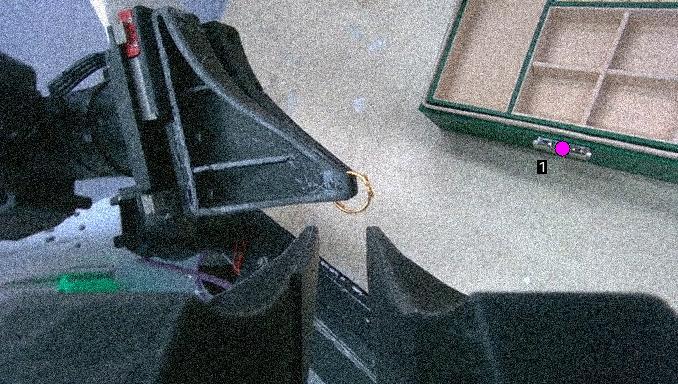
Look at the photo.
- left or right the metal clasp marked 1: right
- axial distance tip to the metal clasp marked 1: 9.3 cm
